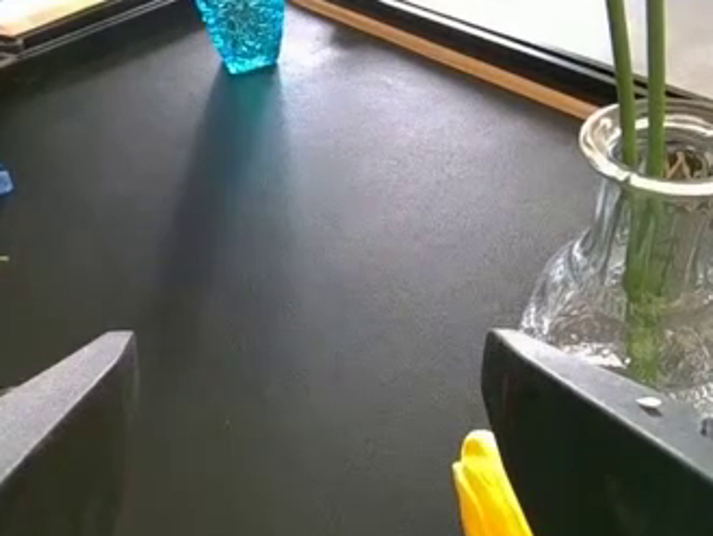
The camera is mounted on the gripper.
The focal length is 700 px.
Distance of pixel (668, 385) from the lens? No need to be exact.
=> 0.25 metres
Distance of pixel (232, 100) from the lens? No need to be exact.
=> 0.55 metres
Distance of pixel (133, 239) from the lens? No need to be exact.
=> 0.42 metres
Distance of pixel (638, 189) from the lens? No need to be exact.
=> 0.22 metres
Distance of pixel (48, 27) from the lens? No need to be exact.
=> 0.65 metres
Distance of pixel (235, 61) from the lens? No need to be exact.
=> 0.57 metres
